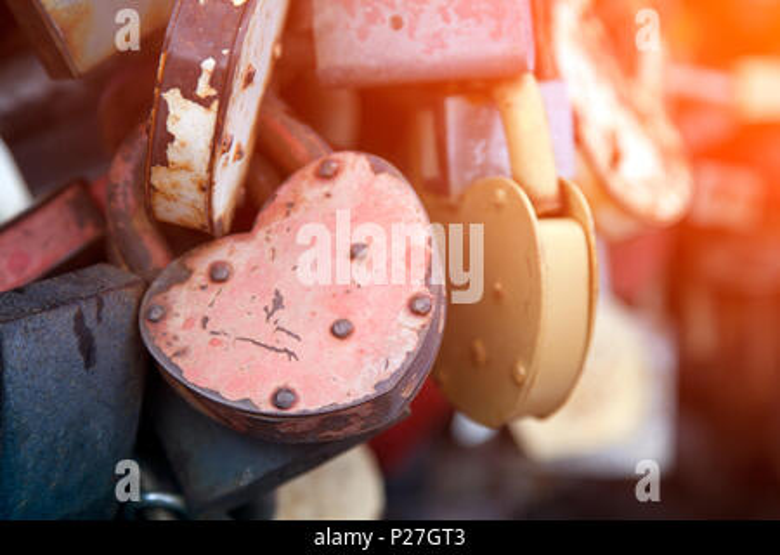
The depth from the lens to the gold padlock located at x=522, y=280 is 25.2 cm.
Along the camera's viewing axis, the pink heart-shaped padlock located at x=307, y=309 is 23.0 cm out.
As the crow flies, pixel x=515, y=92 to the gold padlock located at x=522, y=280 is 4.5 cm.
